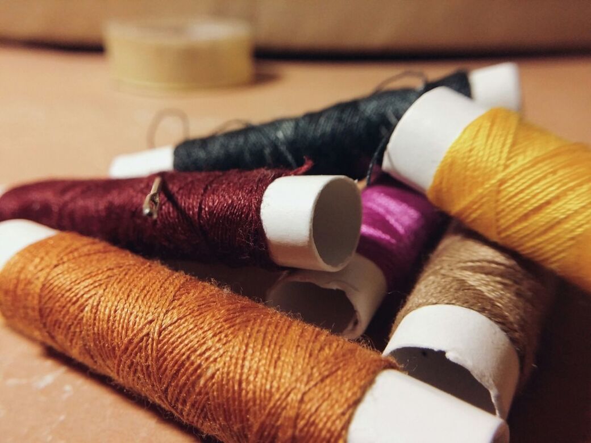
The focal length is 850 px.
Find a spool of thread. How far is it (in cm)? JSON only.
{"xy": [320, 131], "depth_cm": 12.2}
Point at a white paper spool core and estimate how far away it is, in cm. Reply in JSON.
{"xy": [458, 354], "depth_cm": 8.7}
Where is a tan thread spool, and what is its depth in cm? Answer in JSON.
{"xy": [487, 293], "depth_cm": 9.4}
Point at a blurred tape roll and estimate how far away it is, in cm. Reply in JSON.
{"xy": [179, 52], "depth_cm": 19.8}
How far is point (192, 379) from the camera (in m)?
0.088
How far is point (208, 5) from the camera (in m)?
0.233
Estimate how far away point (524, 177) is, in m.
0.100
